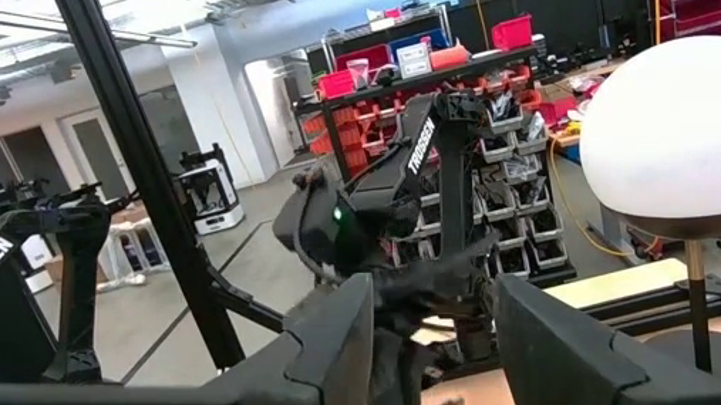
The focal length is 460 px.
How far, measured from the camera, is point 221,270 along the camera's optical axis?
408.5cm

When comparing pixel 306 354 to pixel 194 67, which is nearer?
pixel 306 354

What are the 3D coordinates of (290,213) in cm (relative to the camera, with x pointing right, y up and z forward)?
(-6.4, -1.1, 43.2)

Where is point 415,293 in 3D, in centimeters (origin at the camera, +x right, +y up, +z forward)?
(4.8, -7.8, 39.0)

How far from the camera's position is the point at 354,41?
355.3 cm

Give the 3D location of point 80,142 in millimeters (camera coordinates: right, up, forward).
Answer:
(-3116, 662, 5303)

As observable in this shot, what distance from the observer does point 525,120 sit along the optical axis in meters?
2.017

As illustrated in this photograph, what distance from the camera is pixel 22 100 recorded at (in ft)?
16.985

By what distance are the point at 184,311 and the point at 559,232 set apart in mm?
2678

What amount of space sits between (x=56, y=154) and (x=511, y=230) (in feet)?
16.784

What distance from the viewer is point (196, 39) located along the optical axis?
549.2 centimetres

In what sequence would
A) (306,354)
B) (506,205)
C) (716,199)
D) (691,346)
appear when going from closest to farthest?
1. (306,354)
2. (716,199)
3. (691,346)
4. (506,205)

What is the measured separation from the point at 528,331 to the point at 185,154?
582.0cm

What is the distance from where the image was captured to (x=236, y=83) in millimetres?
5610

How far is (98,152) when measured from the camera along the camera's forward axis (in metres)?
5.331

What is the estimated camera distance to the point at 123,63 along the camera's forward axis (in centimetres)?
61.4

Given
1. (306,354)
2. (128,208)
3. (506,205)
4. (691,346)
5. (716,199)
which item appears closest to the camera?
(306,354)

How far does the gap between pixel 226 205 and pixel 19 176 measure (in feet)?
7.290

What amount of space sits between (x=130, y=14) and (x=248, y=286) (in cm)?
358.9

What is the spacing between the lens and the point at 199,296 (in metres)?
0.643

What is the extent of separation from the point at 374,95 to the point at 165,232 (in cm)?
175.4

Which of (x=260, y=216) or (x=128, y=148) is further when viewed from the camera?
(x=260, y=216)

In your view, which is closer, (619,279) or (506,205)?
(619,279)
